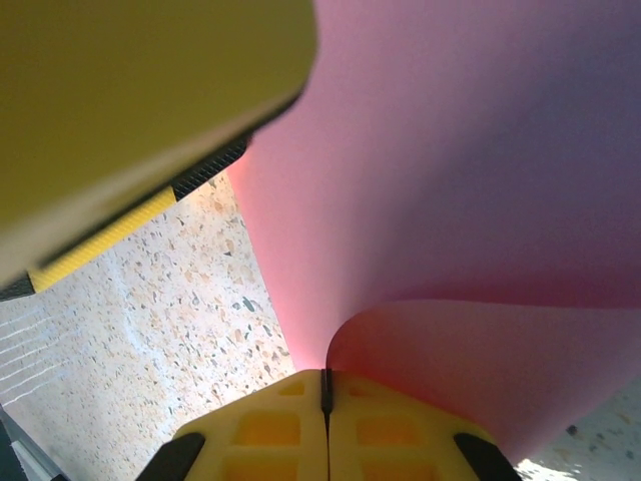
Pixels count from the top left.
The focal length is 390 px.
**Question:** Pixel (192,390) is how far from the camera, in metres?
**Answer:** 0.157

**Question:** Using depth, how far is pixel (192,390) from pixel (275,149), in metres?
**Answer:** 0.113

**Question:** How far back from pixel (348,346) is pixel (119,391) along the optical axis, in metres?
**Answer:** 0.124

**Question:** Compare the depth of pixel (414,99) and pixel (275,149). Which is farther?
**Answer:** pixel (275,149)

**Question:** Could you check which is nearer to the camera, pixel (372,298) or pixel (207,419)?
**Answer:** pixel (207,419)

